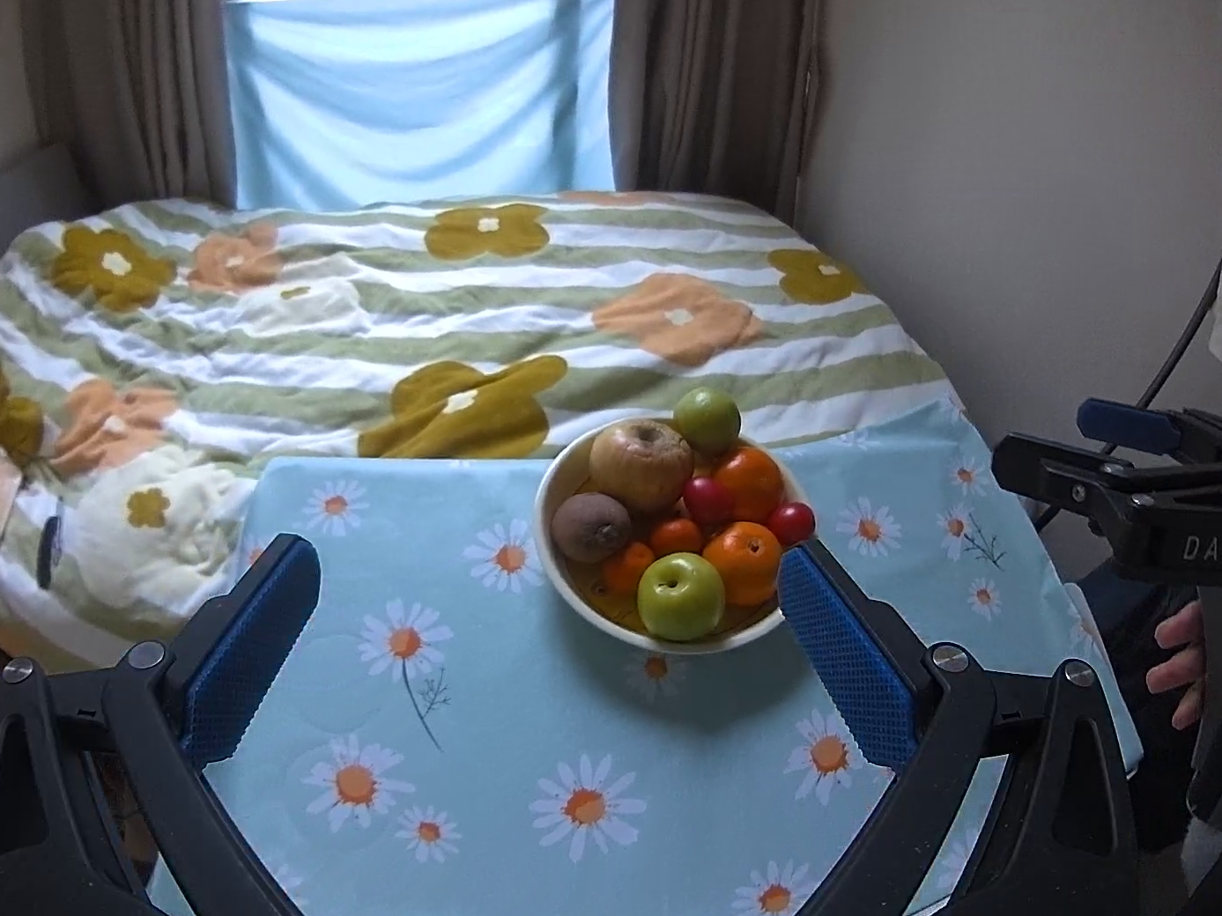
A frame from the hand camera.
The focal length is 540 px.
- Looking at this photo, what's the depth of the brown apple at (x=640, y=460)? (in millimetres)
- Close to 351mm.
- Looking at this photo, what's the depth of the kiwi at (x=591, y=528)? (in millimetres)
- Close to 326mm.
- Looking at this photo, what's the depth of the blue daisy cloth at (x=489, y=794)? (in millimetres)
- Close to 242mm.
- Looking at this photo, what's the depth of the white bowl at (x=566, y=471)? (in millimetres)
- Close to 396mm.
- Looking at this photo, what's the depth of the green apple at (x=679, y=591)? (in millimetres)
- Close to 286mm.
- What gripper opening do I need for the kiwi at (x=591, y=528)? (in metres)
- Best guess: 0.048m.
